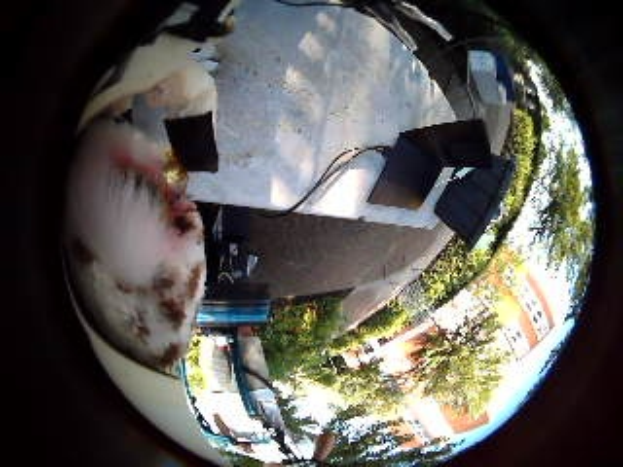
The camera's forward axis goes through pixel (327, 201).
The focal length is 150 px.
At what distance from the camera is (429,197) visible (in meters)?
0.642

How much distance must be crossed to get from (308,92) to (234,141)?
0.596ft

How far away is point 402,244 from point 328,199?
190.0 centimetres

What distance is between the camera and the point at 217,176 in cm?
27.5

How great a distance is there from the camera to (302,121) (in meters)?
0.277

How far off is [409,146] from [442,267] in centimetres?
444.2

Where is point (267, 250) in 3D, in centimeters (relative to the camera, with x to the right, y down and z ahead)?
(-46.3, 26.9, 111.1)

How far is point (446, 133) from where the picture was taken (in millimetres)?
271

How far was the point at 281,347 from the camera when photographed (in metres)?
1.260

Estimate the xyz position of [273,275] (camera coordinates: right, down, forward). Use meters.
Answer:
(-0.504, 0.570, 1.317)

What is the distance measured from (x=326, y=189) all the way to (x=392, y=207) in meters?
0.316

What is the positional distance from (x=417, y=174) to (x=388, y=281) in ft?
9.248

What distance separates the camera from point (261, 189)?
0.338 meters

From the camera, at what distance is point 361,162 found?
1.286ft

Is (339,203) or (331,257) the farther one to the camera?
(331,257)

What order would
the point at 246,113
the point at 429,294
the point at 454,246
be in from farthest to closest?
the point at 429,294 → the point at 454,246 → the point at 246,113

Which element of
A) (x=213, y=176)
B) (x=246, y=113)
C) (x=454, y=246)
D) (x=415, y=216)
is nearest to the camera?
(x=246, y=113)

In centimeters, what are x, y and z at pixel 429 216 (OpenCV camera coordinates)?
(62.3, 0.4, 76.9)

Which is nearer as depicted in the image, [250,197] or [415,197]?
[250,197]

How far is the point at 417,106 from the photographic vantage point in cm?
33.6

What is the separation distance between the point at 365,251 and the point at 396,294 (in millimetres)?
3397

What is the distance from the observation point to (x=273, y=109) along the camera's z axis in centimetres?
24.2
